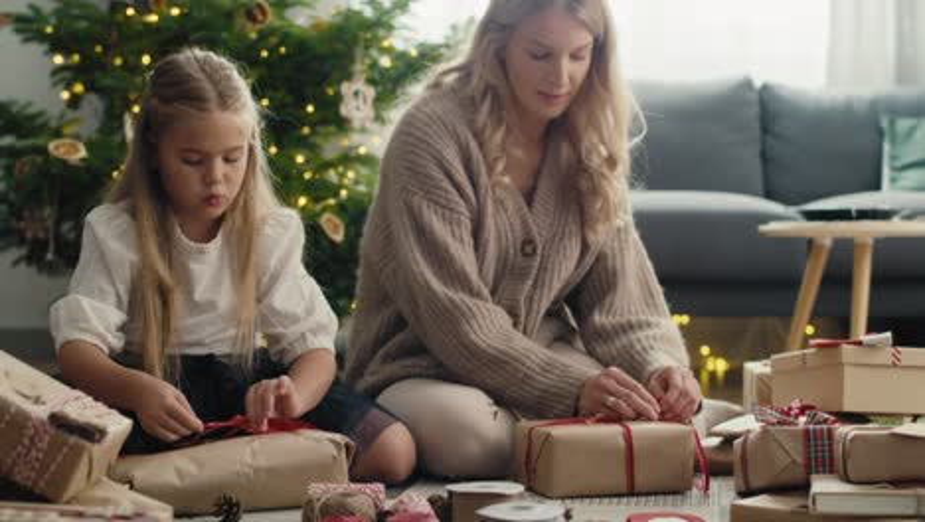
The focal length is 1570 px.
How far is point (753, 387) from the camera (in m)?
2.52
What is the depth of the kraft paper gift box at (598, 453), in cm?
202.9
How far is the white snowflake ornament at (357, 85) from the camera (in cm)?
366.8
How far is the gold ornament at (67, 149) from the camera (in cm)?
352.1
